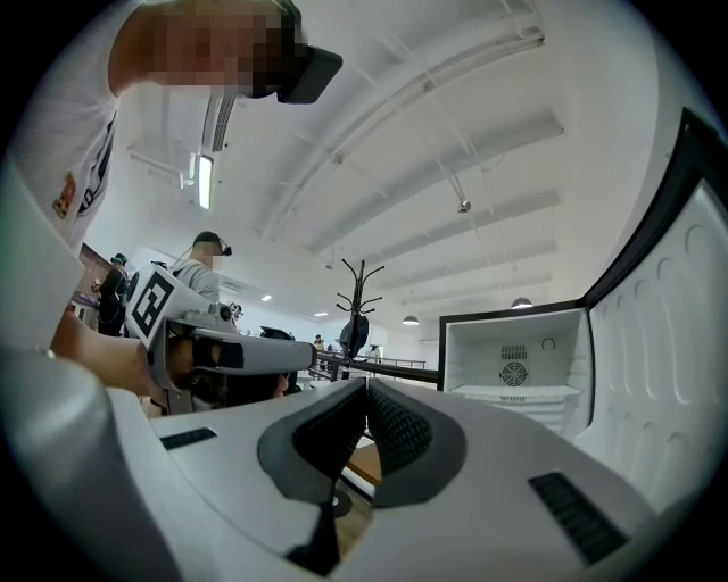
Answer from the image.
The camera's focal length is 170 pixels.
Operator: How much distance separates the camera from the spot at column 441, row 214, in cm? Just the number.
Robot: 260.0
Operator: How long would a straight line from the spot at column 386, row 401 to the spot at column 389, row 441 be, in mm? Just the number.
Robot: 24
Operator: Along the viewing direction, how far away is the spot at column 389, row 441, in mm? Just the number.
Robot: 78
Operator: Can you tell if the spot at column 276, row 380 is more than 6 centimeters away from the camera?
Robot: yes
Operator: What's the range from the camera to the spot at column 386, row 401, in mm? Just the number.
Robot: 87
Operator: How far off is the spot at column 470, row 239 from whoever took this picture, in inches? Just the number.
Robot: 113.6
